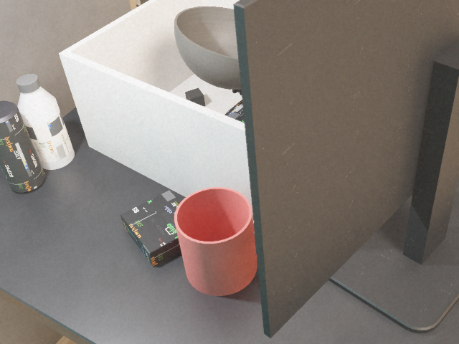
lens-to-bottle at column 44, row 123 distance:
0.854 metres
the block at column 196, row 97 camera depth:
0.973 metres
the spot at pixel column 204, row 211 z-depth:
0.728 metres
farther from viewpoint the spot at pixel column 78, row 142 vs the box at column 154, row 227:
the spot at pixel column 78, row 142
